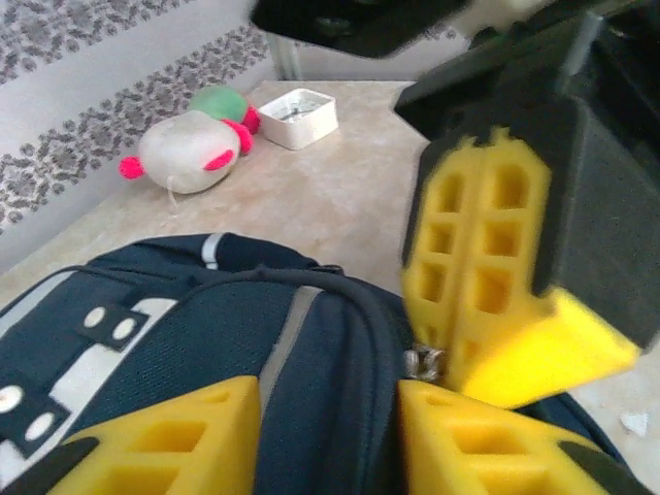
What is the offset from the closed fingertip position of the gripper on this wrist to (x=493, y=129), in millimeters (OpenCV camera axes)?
(40, -63, 2)

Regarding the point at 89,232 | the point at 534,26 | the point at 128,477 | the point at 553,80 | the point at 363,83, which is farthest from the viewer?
the point at 363,83

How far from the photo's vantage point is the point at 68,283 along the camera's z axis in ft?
0.957

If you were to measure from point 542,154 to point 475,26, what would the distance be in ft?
0.211

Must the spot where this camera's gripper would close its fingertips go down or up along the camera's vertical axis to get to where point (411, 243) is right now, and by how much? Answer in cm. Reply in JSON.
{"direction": "up", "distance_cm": 3.6}

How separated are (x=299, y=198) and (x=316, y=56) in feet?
1.478

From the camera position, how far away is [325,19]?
11.2cm

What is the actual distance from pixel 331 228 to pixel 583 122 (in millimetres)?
333

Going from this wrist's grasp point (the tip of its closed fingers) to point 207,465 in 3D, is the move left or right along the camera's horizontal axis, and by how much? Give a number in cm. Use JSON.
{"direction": "left", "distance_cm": 1.8}

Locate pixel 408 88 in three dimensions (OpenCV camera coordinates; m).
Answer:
(0.030, -0.057, 0.141)

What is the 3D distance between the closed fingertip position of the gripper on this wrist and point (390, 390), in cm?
1.5

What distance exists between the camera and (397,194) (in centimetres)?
42.4

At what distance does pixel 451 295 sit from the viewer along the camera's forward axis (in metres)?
0.100

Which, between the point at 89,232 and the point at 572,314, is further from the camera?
the point at 89,232

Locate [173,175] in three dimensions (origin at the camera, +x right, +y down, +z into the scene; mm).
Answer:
(-174, -87, 470)

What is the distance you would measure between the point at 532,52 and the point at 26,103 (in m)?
0.562

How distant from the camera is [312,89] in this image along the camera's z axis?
2.297 ft

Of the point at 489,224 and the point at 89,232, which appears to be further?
the point at 89,232

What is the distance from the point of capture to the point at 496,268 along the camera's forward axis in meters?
0.088

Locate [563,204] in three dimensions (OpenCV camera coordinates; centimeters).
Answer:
(4.5, -0.9, 7.5)

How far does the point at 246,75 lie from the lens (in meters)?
0.751

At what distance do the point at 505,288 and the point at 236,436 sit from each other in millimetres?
64

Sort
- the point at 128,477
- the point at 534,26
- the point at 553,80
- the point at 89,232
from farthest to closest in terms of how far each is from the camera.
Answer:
1. the point at 89,232
2. the point at 534,26
3. the point at 553,80
4. the point at 128,477

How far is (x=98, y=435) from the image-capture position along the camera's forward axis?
0.065m

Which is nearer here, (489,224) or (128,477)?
(128,477)

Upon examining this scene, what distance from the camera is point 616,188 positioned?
0.078 meters

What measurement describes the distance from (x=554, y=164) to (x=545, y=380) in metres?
0.047
